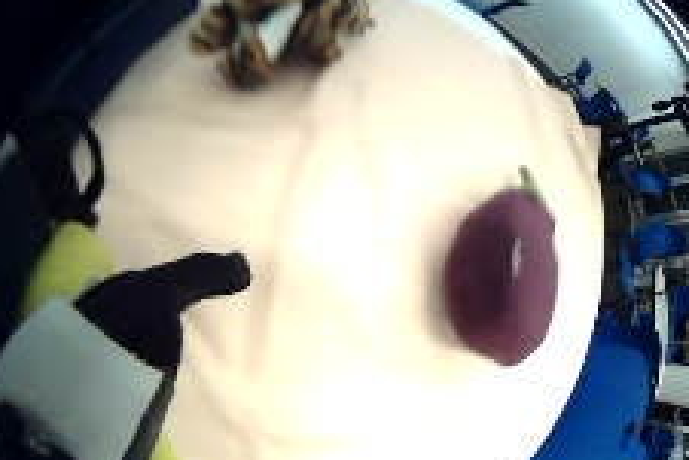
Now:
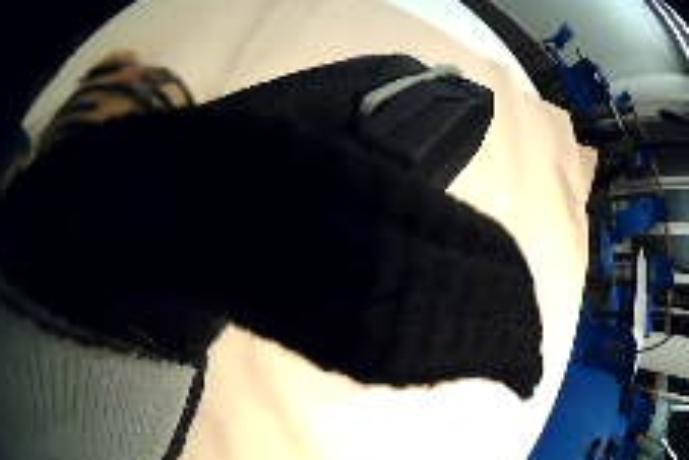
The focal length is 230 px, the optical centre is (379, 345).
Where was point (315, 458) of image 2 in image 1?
[381, 206]
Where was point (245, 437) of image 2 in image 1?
[330, 161]
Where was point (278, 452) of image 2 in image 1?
[352, 184]
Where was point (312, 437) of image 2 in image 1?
[383, 186]
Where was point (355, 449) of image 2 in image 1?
[416, 218]
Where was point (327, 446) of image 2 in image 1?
[394, 200]
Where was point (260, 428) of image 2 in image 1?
[345, 160]
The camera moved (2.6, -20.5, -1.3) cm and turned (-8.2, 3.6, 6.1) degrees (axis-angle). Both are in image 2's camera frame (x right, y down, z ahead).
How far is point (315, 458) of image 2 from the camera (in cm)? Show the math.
In image 1: (381, 206)
Lens distortion: too large to triangulate
Depth: about 15.1 cm
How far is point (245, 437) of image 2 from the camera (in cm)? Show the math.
In image 1: (330, 161)
Lens distortion: too large to triangulate
Depth: about 12.6 cm
